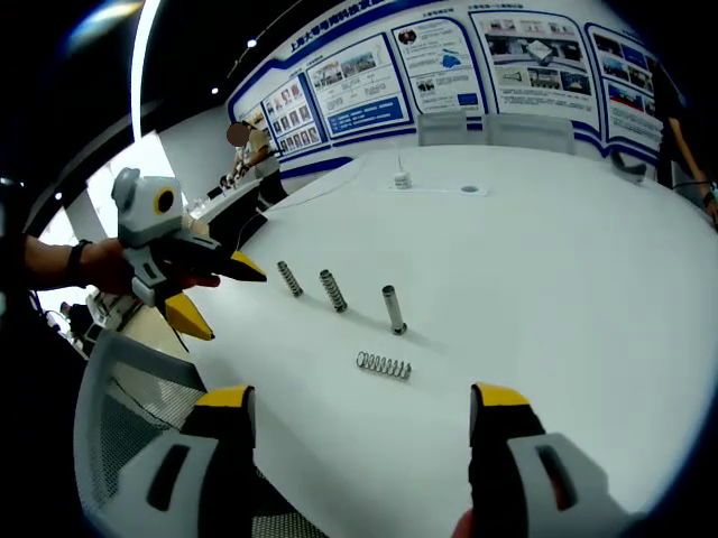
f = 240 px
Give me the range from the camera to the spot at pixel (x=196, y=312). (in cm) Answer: Around 15.0 centimeters
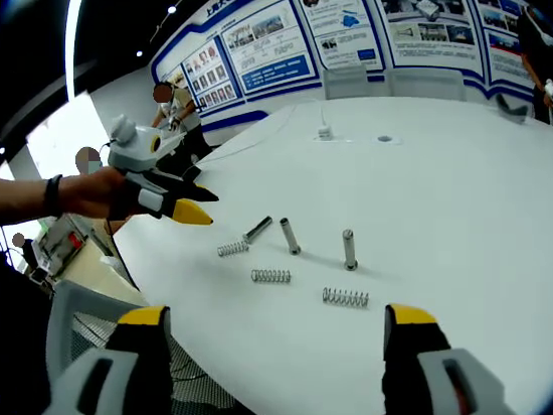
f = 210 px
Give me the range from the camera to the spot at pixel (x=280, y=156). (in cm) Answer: Around 58.1 centimeters
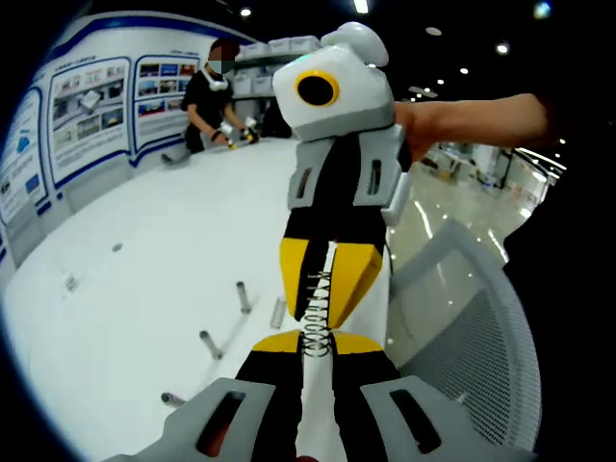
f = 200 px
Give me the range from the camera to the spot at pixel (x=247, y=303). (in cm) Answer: Around 26.6 centimeters
